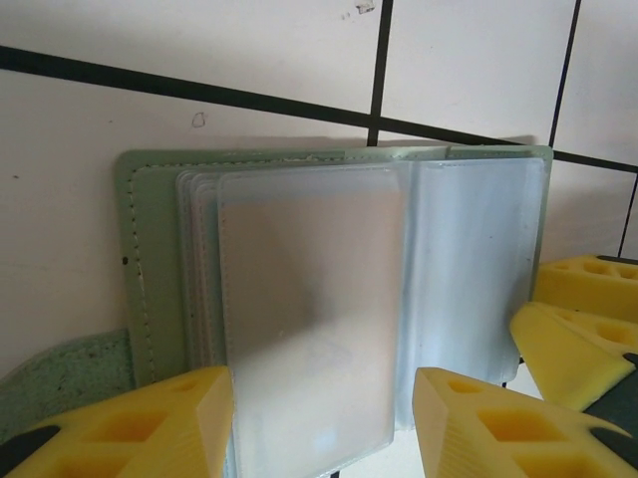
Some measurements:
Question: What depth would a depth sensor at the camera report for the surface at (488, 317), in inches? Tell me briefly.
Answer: I'd say 6.1 in.

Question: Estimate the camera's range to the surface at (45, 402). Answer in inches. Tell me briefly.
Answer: Roughly 3.3 in from the viewpoint.

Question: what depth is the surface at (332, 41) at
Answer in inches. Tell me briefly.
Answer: 4.1 in or so.

